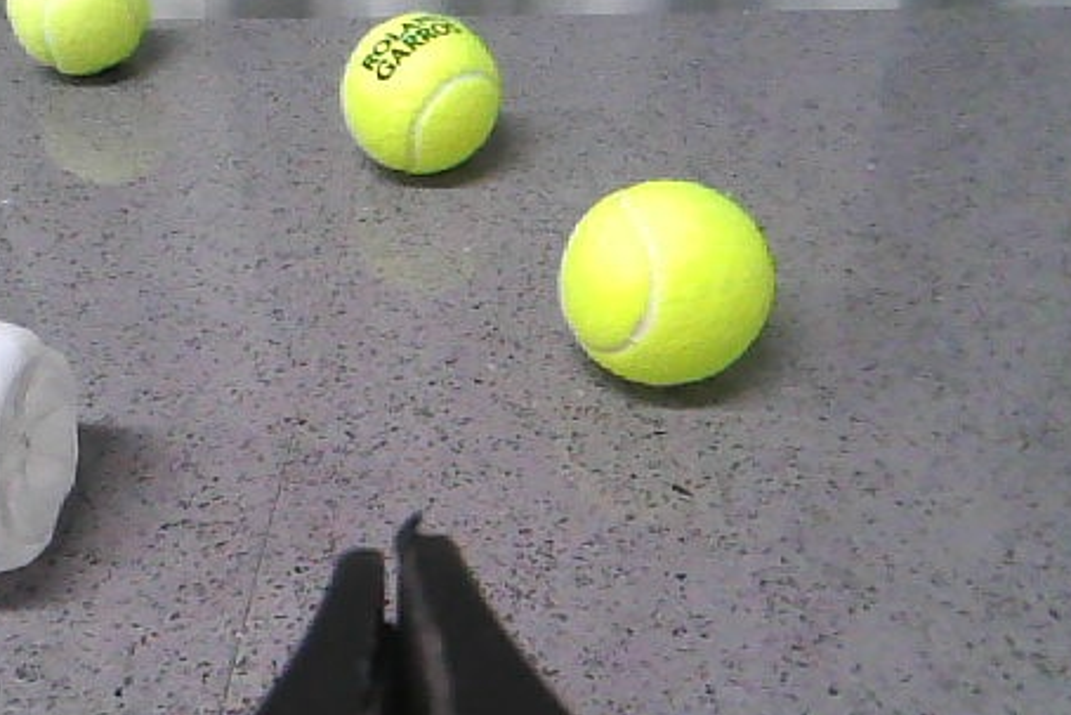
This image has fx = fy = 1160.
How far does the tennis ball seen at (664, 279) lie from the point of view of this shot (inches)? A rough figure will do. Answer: 14
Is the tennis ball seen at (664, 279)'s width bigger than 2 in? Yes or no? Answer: Yes.
